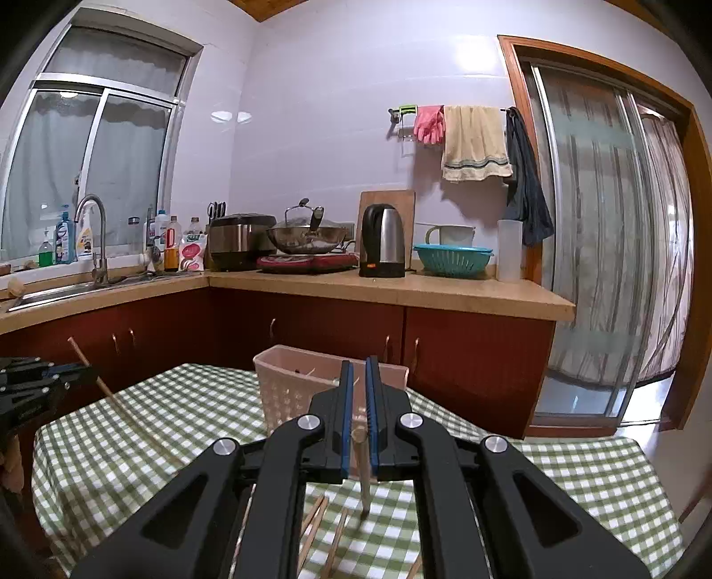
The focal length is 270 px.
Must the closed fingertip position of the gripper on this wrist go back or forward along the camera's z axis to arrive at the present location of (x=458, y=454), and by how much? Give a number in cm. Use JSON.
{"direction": "back", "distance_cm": 6.7}

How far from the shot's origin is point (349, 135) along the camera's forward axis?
1.18 m

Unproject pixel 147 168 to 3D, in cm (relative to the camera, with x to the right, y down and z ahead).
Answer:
(-125.6, -78.4, 111.4)

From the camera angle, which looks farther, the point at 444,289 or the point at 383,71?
the point at 383,71

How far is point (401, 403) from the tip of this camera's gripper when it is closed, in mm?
43

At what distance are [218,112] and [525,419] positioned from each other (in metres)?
2.16

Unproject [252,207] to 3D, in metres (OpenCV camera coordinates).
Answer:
(-0.626, -0.548, 1.469)

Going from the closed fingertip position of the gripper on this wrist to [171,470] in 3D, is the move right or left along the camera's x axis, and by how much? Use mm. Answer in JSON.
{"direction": "left", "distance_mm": 253}

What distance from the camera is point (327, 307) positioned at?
0.72 m

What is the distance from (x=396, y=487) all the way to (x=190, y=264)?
117.4cm

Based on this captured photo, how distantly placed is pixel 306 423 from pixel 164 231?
4.599ft

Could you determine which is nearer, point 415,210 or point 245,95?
point 415,210

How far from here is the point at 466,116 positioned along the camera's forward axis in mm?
868

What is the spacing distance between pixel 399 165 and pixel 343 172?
280 mm

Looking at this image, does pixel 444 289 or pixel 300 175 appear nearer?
pixel 444 289

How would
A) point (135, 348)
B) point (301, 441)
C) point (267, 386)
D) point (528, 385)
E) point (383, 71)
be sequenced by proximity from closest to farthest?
point (301, 441)
point (267, 386)
point (528, 385)
point (135, 348)
point (383, 71)

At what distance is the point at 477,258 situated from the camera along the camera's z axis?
816 mm

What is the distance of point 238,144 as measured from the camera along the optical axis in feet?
4.79

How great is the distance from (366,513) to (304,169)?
4.726 ft

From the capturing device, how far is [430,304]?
0.59 metres

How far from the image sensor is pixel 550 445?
0.31 metres

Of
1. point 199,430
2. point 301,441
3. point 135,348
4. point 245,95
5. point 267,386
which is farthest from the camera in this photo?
point 245,95

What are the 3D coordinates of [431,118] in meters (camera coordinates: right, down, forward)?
(0.300, -0.743, 0.906)

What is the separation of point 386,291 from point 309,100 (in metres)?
1.29

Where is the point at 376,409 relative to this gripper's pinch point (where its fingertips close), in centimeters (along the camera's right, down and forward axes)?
(0.5, -0.1, -4.6)

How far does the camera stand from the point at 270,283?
2.522ft

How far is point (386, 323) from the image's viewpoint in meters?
0.66
